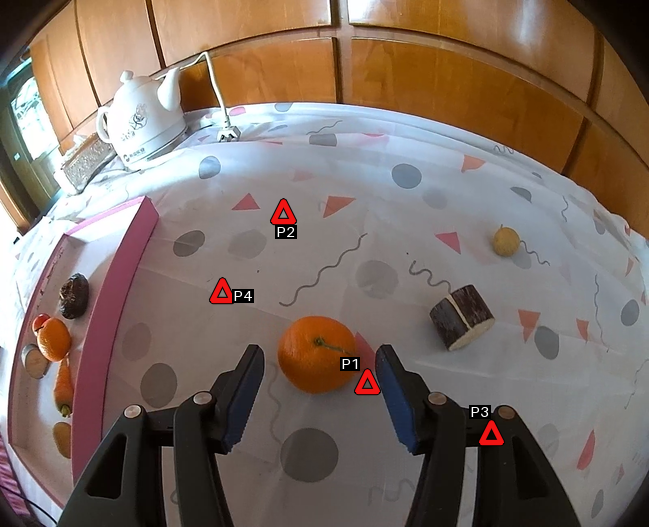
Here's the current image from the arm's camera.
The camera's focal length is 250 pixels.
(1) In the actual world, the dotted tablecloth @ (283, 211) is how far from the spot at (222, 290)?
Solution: About 8.9 cm.
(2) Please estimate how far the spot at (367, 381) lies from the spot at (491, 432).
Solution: About 8.1 cm.
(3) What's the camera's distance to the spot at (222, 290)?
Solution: About 16.7 cm.
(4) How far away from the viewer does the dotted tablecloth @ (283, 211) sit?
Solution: About 21.1 cm.
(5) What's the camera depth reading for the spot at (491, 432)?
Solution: About 5.4 cm.
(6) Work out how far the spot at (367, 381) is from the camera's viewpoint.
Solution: About 13.0 cm.
